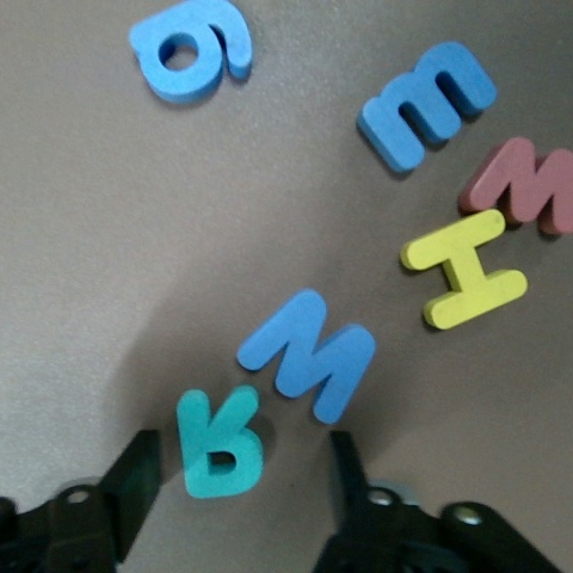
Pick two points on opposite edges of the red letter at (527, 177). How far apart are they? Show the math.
Actual size ≈ 2.3 cm
Endpoints: (516, 223), (535, 148)
Size in pixels = √((535 − 516)² + (223 − 148)²) = 77 px
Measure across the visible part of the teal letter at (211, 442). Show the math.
Actual size ≈ 2.5 cm
Endpoints: (180, 445), (259, 438)
Size in pixels = √((259 − 180)² + (445 − 438)²) = 79 px
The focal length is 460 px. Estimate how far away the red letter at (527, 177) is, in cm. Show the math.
Distance from the camera = focal length × actual size ÷ size in pixels = 460 × 2.3 ÷ 77 = 13.7 cm
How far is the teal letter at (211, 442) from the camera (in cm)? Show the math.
Distance from the camera = focal length × actual size ÷ size in pixels = 460 × 2.5 ÷ 79 = 14.6 cm
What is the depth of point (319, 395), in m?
0.148
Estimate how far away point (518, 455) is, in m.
0.157
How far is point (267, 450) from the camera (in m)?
0.154
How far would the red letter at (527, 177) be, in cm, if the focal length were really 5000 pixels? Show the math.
Distance from the camera = focal length × actual size ÷ size in pixels = 5000 × 2.3 ÷ 77 = 149.4 cm
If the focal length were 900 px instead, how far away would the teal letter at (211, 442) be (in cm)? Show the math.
Distance from the camera = focal length × actual size ÷ size in pixels = 900 × 2.5 ÷ 79 = 28.5 cm
